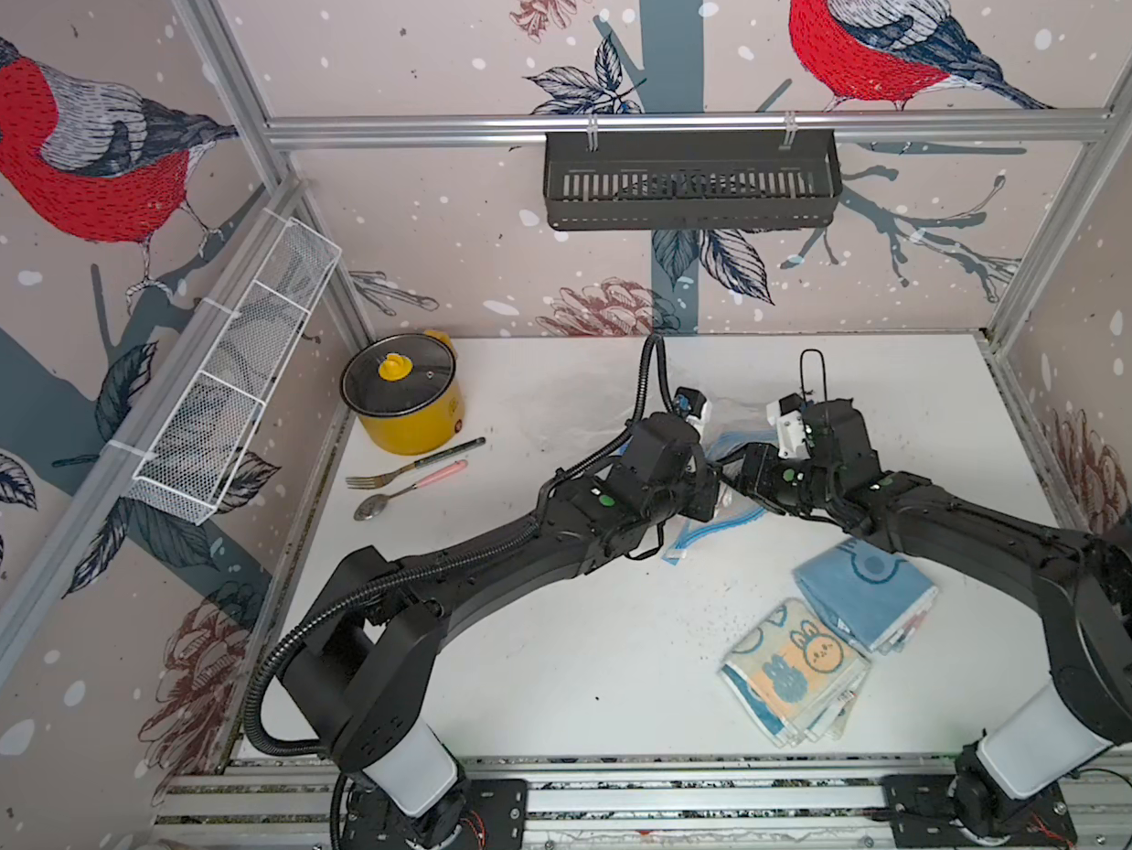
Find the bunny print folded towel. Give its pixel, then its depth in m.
(785, 645), 0.850 m
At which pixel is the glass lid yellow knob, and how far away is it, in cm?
(401, 373), 100.4 cm
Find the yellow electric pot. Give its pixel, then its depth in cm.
(404, 391), 100.0 cm
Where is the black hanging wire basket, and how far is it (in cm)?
(590, 186), 94.8 cm
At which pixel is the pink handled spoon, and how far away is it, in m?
(375, 503), 1.015 m
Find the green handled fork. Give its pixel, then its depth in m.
(357, 483), 1.029 m
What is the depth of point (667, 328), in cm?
126.5
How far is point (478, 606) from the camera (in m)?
0.498
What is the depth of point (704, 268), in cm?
117.6
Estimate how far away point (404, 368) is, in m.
1.006
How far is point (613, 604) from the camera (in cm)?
91.0
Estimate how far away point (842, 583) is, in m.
0.905
